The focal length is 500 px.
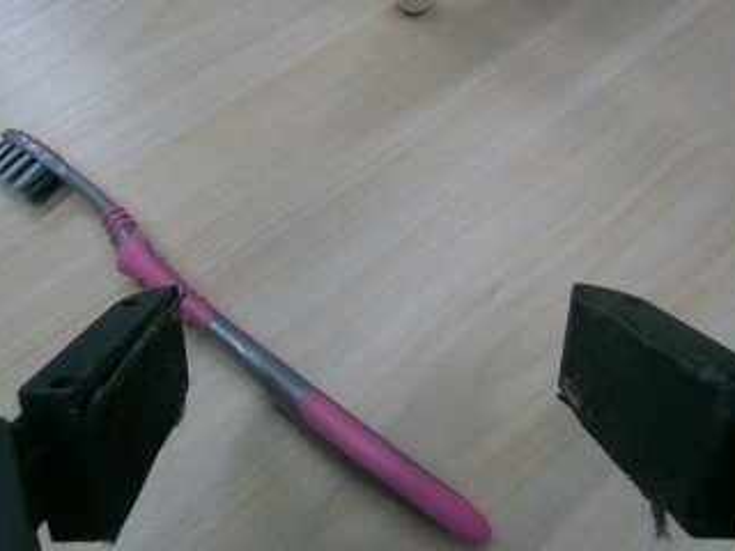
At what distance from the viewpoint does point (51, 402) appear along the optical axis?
59 mm

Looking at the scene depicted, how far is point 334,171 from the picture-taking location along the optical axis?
0.160 metres

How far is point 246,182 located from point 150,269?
1.68 inches

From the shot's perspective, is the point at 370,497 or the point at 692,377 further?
the point at 370,497

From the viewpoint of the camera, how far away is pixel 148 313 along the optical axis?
0.082 m

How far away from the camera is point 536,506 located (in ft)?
0.385

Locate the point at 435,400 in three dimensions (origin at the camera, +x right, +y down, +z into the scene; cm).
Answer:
(1.7, 3.2, 12.8)

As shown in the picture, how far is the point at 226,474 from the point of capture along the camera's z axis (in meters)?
0.121

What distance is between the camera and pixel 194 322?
134mm

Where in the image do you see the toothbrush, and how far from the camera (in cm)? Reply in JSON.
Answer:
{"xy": [228, 338], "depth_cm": 13.0}

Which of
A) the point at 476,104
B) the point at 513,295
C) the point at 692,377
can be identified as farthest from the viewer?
the point at 476,104

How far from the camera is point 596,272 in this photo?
14.4 cm

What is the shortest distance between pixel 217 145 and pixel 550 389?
127mm

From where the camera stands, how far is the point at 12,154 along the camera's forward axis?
0.160m

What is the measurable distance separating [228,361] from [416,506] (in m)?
0.060

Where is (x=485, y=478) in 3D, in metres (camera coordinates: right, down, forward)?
(0.028, 0.048, 0.120)

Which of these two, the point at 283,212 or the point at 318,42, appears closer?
the point at 283,212

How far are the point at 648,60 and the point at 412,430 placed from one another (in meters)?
0.152
